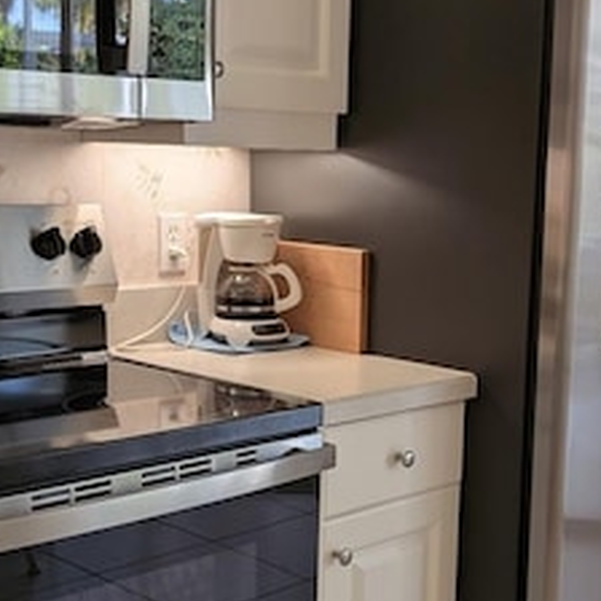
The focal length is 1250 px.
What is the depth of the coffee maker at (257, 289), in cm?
238.3
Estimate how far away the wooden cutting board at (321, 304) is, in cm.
240.4
